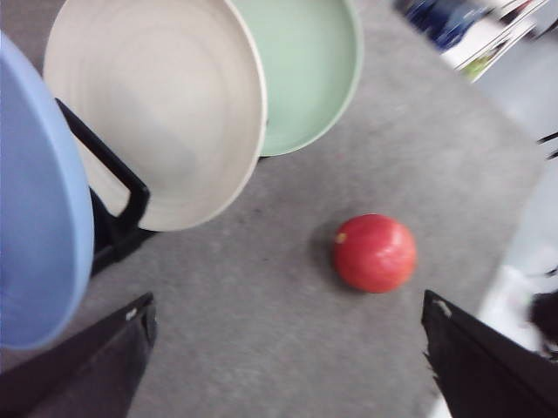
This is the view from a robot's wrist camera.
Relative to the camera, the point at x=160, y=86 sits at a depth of 0.33 meters.
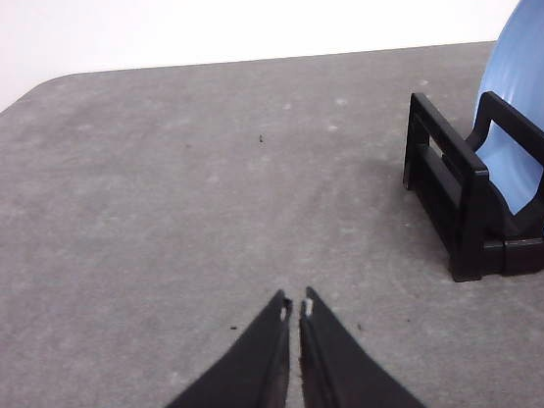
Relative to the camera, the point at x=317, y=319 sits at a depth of 0.11 meters.
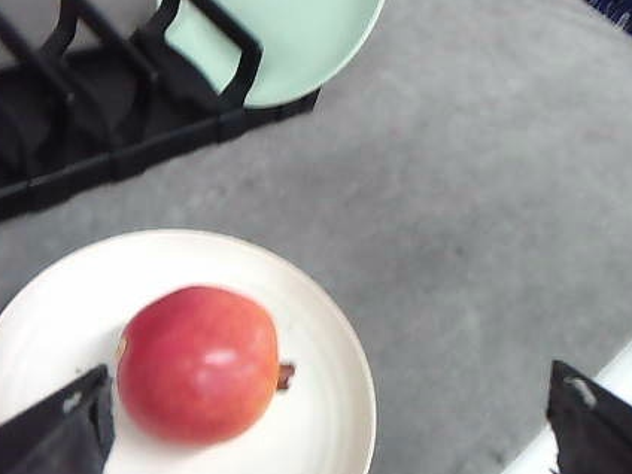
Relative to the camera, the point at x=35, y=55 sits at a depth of 0.40 meters.
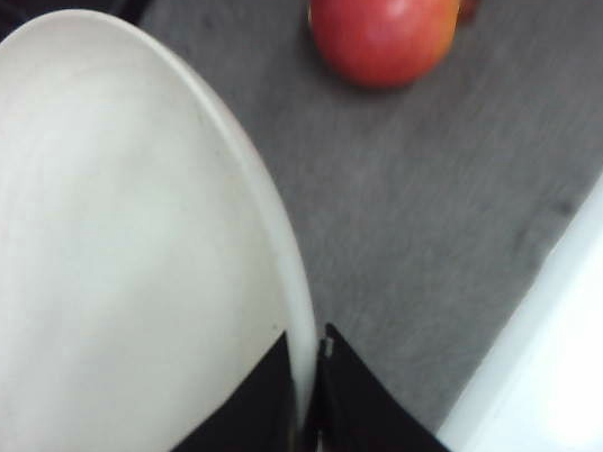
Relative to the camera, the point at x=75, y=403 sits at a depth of 0.20 meters.
